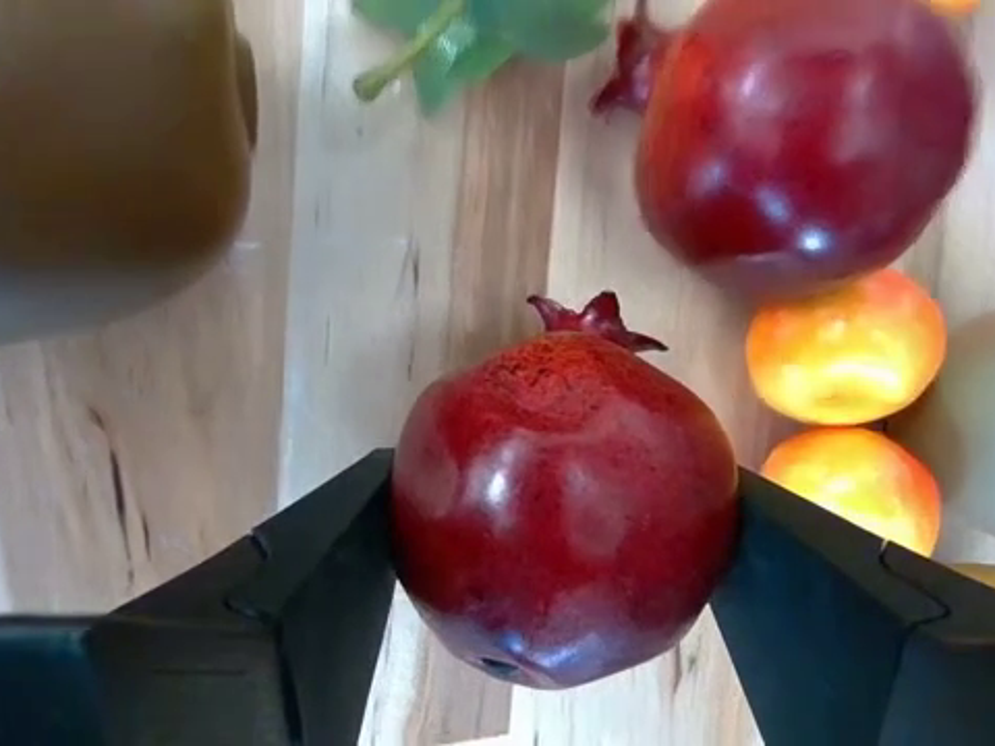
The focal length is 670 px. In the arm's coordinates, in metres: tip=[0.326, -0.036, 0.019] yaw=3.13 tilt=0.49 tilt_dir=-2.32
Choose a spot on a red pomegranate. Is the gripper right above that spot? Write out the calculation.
Red pomegranate: at (562, 504)
Going straight down, the gripper lands at: (549, 496)
Error right in the picture ≈ -0.011 m
Error up in the picture ≈ 0.004 m
Picture right, in the arm's axes = (cos(yaw), sin(yaw)) = (cos(3.13), sin(3.13)) = (-1.000, 0.012)
Picture up, in the arm's axes = (-sin(yaw), cos(yaw)) = (-0.012, -1.000)
Move = error right × picture right + error up × picture up = -0.011 × (-1.000, 0.012) + 0.004 × (-0.012, -1.000) = (0.011, -0.004) m
Target = tip + move = (0.326, -0.036) + (0.011, -0.004) = (0.337, -0.040) m
Length of the move = √(0.011² + (-0.004)²) = 0.012 m
Lined up (within 0.02 m)? 0.012 < 0.02, so yes
